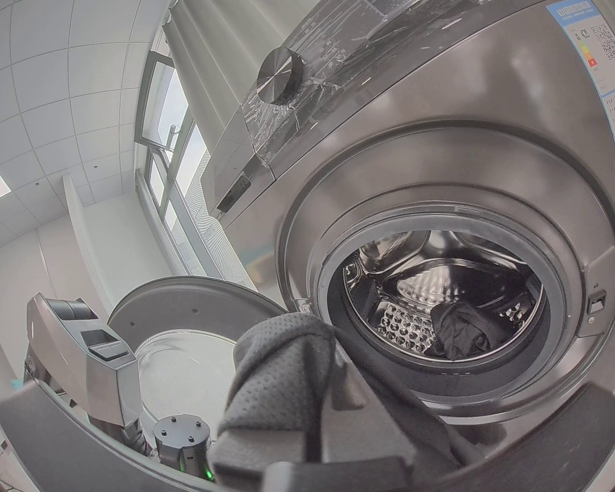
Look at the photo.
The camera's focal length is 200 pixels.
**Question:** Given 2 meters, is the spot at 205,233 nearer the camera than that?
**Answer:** no

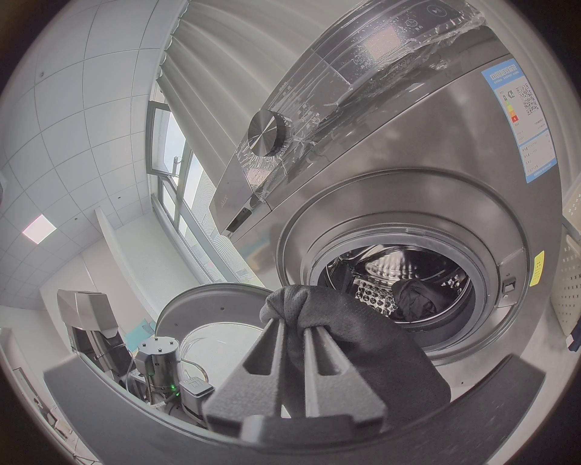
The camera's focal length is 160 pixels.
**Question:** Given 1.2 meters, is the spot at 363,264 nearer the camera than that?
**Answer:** yes

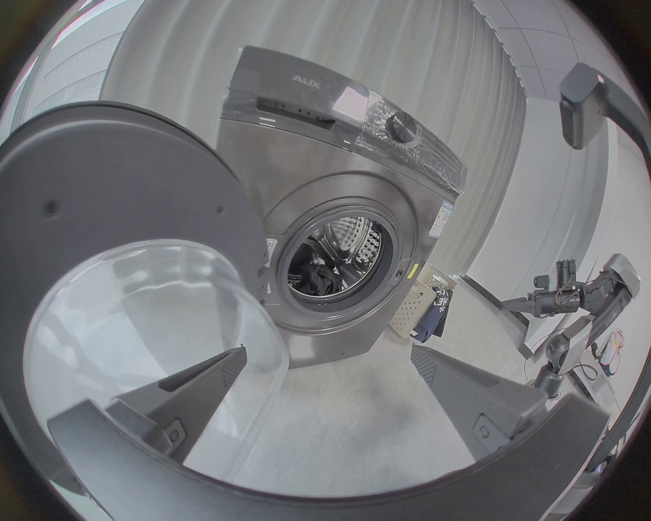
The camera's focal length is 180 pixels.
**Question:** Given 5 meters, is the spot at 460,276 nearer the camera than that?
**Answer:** yes

